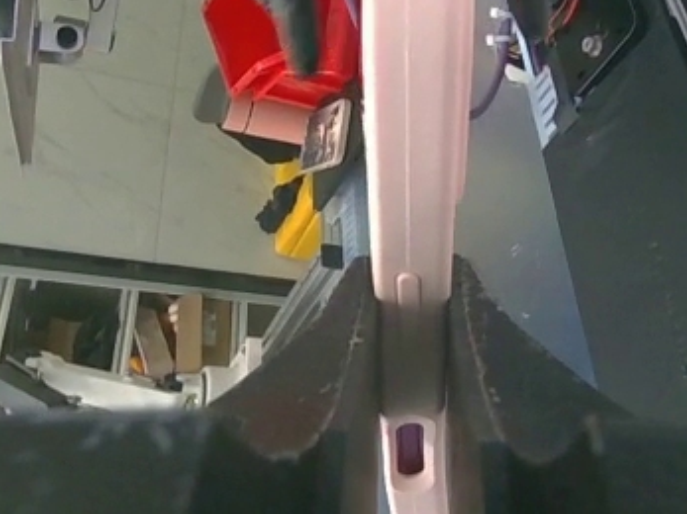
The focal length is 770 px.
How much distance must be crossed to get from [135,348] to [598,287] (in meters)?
2.536

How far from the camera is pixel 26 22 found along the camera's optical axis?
75.6cm

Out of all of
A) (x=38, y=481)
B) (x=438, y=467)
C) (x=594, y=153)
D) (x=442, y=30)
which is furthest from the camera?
(x=594, y=153)

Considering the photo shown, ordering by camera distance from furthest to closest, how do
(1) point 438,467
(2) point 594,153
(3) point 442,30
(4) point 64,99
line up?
(4) point 64,99, (2) point 594,153, (1) point 438,467, (3) point 442,30

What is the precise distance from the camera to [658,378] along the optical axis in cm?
37.4

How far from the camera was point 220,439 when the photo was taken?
4.1cm

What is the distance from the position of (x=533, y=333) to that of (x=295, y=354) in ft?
1.349

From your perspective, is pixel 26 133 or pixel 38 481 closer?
pixel 38 481

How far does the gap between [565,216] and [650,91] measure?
9.6cm

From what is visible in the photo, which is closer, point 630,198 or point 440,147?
point 440,147

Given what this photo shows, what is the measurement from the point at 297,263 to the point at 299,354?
111.50 inches

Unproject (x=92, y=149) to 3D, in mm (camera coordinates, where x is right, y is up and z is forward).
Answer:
(-903, 396, 2871)

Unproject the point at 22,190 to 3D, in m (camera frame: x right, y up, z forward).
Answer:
(-1.087, 0.233, 2.741)

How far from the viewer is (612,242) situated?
420mm

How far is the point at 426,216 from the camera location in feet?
0.349

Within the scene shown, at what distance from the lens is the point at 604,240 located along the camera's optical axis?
42.6 cm

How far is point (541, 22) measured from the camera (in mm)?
143

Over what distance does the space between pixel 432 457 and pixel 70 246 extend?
9.001ft

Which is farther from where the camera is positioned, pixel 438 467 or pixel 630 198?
pixel 630 198

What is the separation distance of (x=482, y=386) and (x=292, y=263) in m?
2.839

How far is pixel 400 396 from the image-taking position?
0.125m

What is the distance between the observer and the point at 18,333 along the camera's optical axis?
2780 mm

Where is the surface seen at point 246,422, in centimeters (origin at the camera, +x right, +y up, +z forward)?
(-0.9, -1.5, 7.6)
